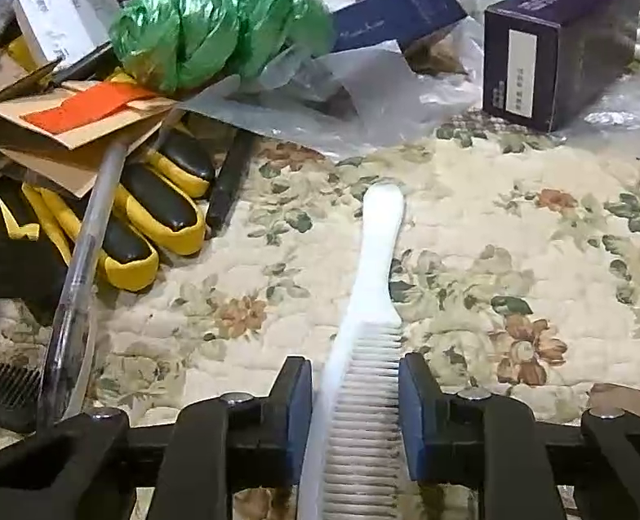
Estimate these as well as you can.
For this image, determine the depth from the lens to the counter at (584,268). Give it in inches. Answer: 8.0 in
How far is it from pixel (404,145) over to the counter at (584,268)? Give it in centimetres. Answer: 10.9 cm
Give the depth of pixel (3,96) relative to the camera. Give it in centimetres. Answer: 23.6 cm
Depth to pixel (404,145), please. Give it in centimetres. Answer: 27.8 cm
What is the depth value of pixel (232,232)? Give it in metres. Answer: 0.232 m
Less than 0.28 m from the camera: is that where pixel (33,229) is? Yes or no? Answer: Yes
